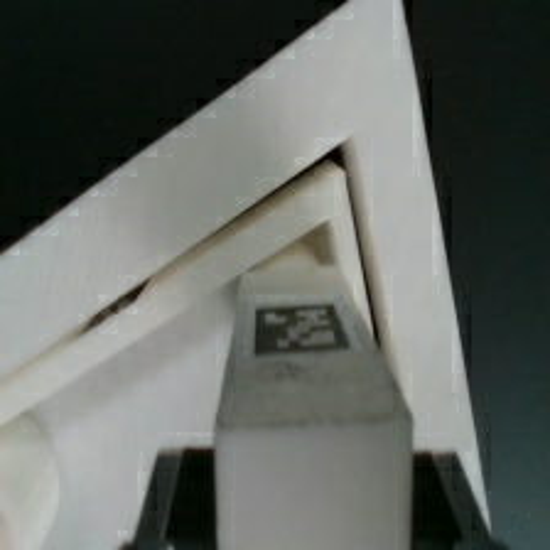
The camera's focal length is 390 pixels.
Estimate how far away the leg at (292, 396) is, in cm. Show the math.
Actual span ~ 3.0 cm
Opposite edges: (222, 396), (401, 396)
Span in the image = 401 - 222 = 179 px
Distance = focal length * actual span / span in the image = 390 * 3.0 / 179 = 6.5 cm
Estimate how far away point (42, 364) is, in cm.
12.4
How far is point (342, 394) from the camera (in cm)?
6.5
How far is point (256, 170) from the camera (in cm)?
11.6
